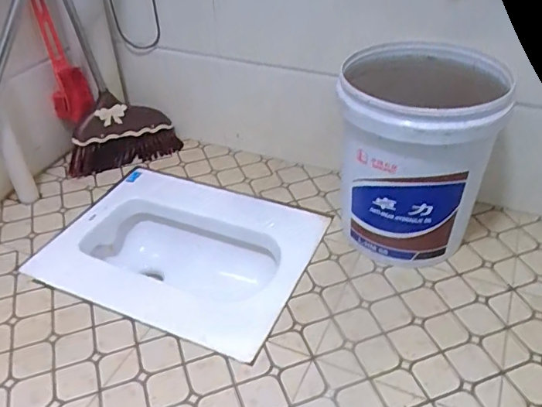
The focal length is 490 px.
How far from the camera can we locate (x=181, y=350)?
90.9cm

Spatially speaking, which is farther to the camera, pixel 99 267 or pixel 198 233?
pixel 198 233

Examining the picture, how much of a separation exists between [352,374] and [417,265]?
0.968 feet

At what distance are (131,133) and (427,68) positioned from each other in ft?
2.805

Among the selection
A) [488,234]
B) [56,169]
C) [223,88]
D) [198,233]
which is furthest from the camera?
[223,88]

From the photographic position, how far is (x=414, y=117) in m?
0.819

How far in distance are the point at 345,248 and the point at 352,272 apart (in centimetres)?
7.6

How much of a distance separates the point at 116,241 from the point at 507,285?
95.2 cm

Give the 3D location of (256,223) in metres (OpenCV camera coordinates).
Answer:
(-0.036, 0.049, 1.225)

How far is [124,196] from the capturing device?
4.256 ft

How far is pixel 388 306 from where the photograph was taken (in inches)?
37.71

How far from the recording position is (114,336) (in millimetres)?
950

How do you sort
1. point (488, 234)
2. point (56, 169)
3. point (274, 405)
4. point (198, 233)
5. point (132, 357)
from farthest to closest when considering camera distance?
point (56, 169) > point (198, 233) > point (488, 234) > point (132, 357) > point (274, 405)

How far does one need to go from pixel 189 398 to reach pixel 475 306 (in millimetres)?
556

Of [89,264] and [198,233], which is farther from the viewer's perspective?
[198,233]

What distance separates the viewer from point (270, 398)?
82.1cm

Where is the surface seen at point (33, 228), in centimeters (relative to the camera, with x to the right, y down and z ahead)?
(-60.9, 6.5, 126.7)

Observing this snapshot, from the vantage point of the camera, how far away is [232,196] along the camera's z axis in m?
1.302

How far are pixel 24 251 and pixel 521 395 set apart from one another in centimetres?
108.8

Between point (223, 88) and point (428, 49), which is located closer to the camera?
point (428, 49)

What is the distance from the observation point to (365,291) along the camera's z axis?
0.992 meters

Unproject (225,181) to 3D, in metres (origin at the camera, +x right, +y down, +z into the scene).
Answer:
(-0.125, -0.060, 1.347)

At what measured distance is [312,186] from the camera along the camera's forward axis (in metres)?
1.304
